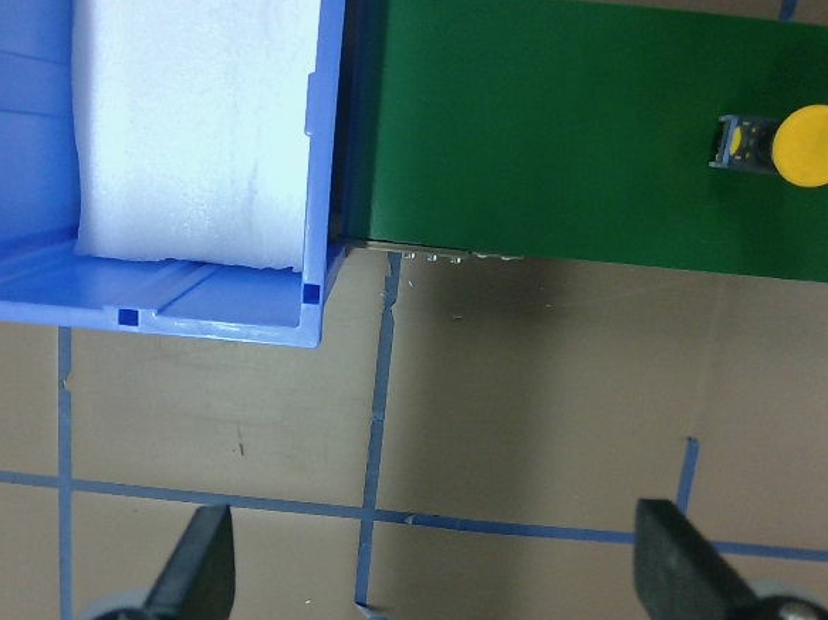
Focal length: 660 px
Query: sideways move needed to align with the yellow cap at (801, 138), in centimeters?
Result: right 20.0 centimeters
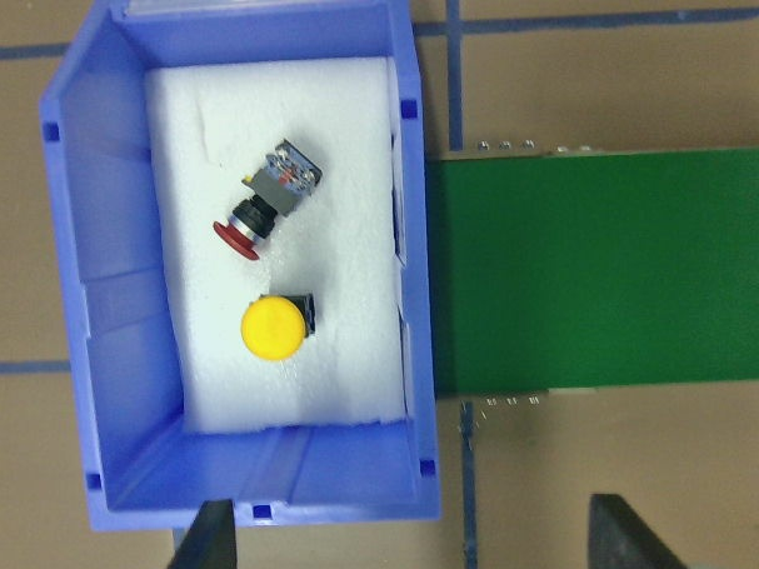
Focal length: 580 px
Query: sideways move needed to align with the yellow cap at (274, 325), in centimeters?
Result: left 6.6 centimeters
